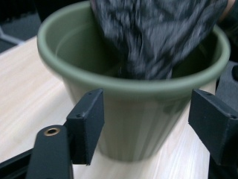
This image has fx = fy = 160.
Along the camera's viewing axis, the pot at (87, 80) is 13.3 cm out.
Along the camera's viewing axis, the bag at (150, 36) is 19.6 cm out.
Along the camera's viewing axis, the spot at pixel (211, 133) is 7.5 cm out.
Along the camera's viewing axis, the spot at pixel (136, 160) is 26.7 cm out.
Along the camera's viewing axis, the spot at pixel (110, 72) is 32.3 cm out.
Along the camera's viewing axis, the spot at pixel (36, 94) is 38.8 cm out.
